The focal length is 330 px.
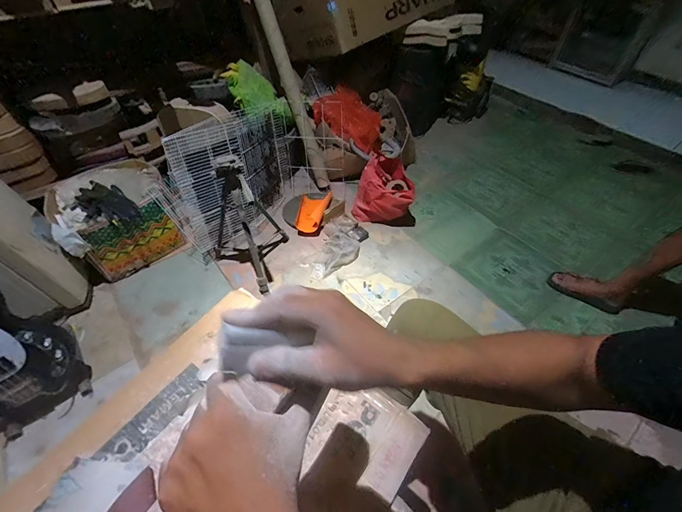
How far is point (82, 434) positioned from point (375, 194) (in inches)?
46.71

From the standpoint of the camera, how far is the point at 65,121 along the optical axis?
125.3 cm

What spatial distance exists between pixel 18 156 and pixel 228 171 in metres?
0.92

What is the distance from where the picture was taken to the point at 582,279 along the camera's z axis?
1.25m

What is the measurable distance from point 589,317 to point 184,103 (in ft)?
5.74

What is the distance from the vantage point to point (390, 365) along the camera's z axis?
266mm

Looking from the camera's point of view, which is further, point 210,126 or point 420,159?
point 420,159

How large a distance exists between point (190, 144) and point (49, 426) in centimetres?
99.5

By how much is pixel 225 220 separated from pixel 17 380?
30.68 inches

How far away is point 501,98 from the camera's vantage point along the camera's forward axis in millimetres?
2229

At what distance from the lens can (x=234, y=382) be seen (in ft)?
0.86

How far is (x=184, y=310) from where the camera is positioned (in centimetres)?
129.3

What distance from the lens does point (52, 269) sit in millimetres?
1138

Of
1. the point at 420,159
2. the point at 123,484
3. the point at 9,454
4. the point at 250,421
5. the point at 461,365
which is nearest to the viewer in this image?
the point at 250,421

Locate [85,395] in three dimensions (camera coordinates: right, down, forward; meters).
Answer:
(-0.825, 0.451, 1.054)

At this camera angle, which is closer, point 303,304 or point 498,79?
point 303,304

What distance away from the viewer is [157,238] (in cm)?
134.7

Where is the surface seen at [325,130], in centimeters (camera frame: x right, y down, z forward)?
(-7.6, -61.1, 158.4)

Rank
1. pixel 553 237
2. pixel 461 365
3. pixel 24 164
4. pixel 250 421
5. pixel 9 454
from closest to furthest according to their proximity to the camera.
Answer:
pixel 250 421, pixel 461 365, pixel 9 454, pixel 24 164, pixel 553 237

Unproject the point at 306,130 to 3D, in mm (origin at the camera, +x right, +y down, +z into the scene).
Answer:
(-162, -595, 1549)

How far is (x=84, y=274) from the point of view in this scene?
1273 millimetres

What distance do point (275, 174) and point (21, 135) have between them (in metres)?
0.95
